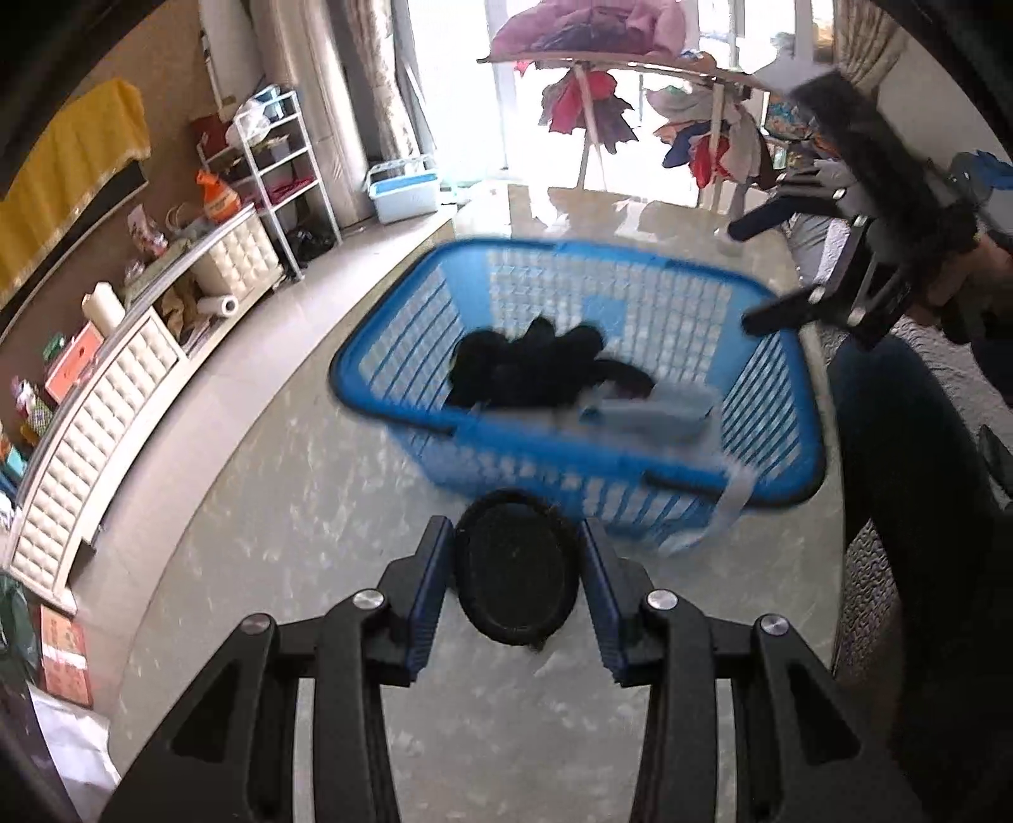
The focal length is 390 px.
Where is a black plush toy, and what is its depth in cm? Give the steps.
Position in the image: (532, 371)
Opposite edges: (452, 363), (620, 360)
Size in pixels = sqrt((620 - 452)^2 + (363 - 360)^2) = 168 px
Real size ≈ 12.3 cm
Distance = focal length * real size / size in pixels = 390 * 12.3 / 168 = 28.6 cm
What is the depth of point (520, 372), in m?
0.270
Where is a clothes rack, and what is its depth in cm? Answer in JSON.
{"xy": [584, 100], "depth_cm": 67.3}
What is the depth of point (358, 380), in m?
0.210
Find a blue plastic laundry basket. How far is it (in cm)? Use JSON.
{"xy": [405, 330], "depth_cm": 25.5}
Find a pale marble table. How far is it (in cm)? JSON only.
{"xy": [266, 558], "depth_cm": 27.6}
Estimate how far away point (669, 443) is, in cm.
24.6
